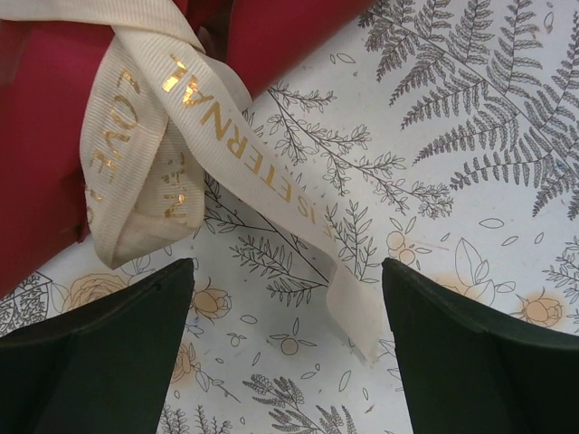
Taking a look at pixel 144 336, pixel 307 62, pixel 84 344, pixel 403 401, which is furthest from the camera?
pixel 403 401

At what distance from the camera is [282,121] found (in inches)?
6.72

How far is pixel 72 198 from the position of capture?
135 millimetres

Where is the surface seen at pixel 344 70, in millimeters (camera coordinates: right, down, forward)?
(26, -71, 168)

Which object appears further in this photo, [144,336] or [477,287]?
[477,287]

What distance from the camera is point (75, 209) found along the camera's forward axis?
0.458 feet

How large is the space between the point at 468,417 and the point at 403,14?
166mm

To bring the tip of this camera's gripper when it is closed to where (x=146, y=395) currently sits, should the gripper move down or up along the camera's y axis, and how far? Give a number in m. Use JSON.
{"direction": "down", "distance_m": 0.032}

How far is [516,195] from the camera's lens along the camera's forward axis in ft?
0.578

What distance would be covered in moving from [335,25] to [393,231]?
9.7 cm

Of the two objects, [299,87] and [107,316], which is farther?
[299,87]

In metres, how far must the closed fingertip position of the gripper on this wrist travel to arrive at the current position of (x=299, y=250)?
0.030

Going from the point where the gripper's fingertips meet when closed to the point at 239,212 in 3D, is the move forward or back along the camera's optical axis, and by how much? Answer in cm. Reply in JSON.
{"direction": "forward", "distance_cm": 2.6}

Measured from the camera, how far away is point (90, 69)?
0.109 metres

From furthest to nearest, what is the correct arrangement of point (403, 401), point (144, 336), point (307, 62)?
point (403, 401) → point (307, 62) → point (144, 336)

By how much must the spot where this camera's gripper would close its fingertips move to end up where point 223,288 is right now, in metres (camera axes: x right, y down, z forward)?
(-0.032, 0.015, 0.030)

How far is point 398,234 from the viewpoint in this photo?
0.177 metres

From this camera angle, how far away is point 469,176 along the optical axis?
0.573ft

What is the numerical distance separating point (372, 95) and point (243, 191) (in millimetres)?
92

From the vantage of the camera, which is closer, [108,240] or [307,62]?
[108,240]

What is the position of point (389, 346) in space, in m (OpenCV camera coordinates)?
(0.052, 0.065, 0.184)

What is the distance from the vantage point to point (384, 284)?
14.8 cm

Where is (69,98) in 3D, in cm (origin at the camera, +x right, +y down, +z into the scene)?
(-7.1, -4.0, 11.3)

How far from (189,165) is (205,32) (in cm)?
4.3

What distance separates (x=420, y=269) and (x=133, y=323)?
0.138 metres

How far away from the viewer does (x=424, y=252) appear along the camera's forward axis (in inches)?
7.04

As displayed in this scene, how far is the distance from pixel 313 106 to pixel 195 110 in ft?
0.260
